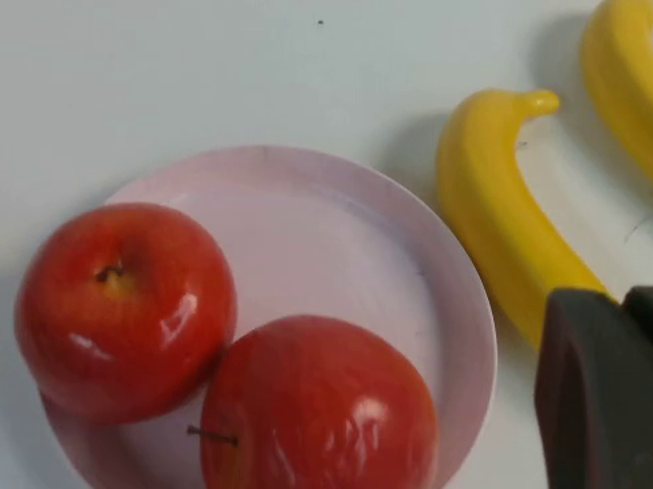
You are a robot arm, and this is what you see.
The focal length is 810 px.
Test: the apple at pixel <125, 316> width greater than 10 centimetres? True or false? False
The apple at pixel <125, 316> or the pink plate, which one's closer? The apple
